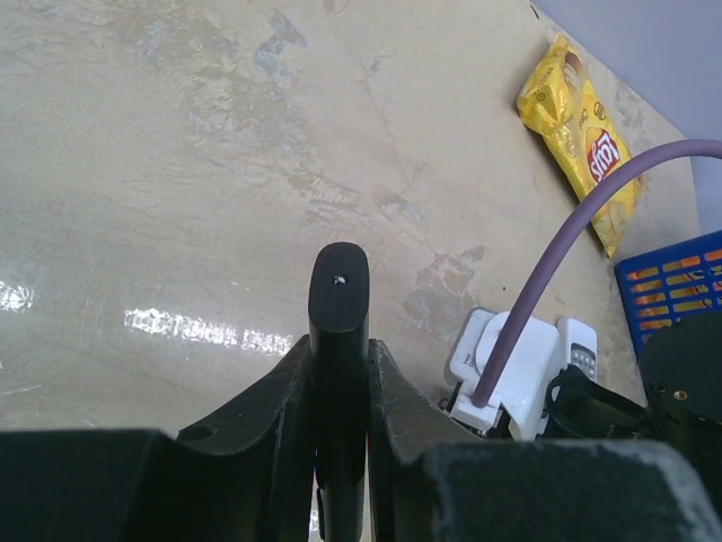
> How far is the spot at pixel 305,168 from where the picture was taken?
I'd estimate 32.1 cm.
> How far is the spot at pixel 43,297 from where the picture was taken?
I'd estimate 22.0 cm.
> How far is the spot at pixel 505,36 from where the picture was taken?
I'd estimate 50.9 cm.
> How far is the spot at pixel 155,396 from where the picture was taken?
I'd estimate 23.9 cm.
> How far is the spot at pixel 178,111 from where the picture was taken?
I'd estimate 27.6 cm.
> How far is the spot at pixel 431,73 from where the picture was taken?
I'd estimate 42.1 cm.
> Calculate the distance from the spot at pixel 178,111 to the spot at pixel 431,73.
It's about 24.8 cm.
